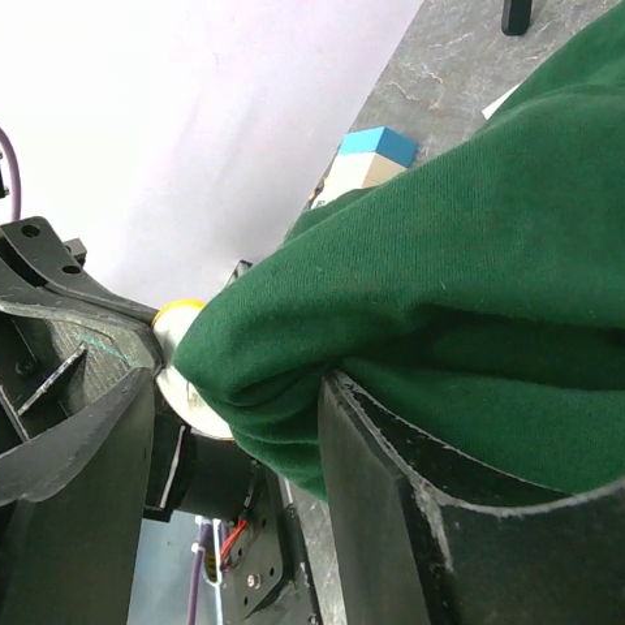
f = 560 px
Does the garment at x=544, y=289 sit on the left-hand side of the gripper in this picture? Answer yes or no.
no
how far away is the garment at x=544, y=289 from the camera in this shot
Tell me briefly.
I'd say 12.2 cm.
